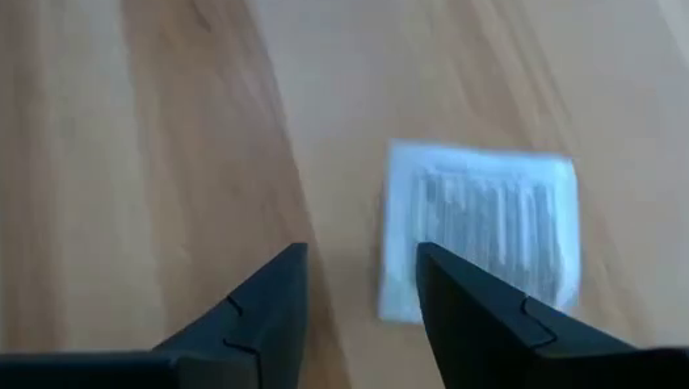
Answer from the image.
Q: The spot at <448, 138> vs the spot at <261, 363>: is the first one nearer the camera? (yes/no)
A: No
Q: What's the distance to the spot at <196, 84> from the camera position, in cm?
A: 12.7 centimetres
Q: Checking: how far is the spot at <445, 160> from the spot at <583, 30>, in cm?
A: 6.8 centimetres
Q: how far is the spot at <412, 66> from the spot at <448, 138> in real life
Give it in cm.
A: 2.6 centimetres
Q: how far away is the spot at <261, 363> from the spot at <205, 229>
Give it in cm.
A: 6.7 centimetres
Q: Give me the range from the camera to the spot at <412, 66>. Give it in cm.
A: 13.5 centimetres
